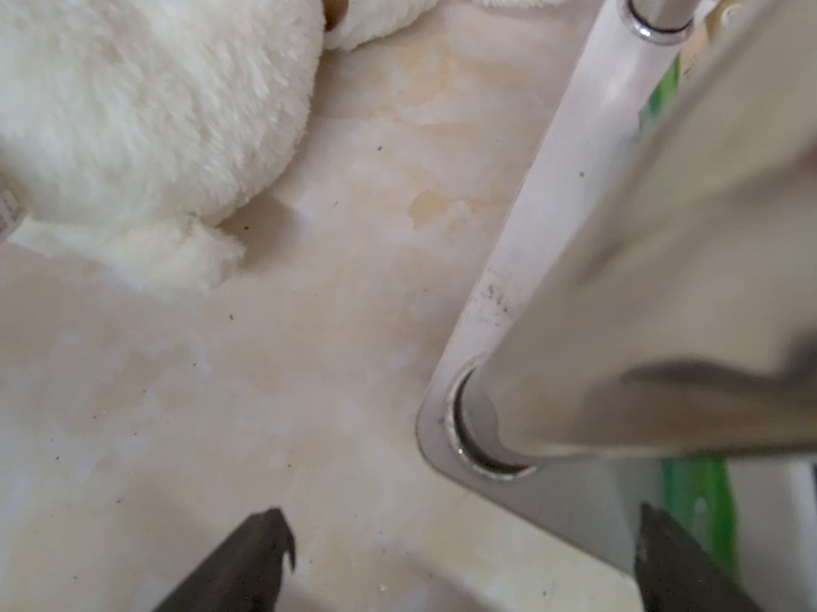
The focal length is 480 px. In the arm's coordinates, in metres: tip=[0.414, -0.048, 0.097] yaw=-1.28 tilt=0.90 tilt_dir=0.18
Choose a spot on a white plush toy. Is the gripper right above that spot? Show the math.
White plush toy: pixel (59, 28)
Spot straight below the gripper: (420, 517)
Offset right in the picture ≈ -0.098 m
Offset up in the picture ≈ 0.102 m
Picture right, in the arm's axes = (cos(yaw), sin(yaw)) = (cos(-1.28), sin(-1.28)) = (0.287, -0.958)
Picture up, in the arm's axes = (-sin(yaw), cos(yaw)) = (0.958, 0.287)
Move = offset right × picture right + offset up × picture up = -0.098 × (0.287, -0.958) + 0.102 × (0.958, 0.287) = (0.070, 0.123) m
Target = tip + move = (0.414, -0.048) + (0.070, 0.123) = (0.484, 0.075) m
Distance to move = √(0.070² + 0.123²) = 0.142 m
Lined up (within 0.02 m)? 0.142 ≥ 0.02, so no
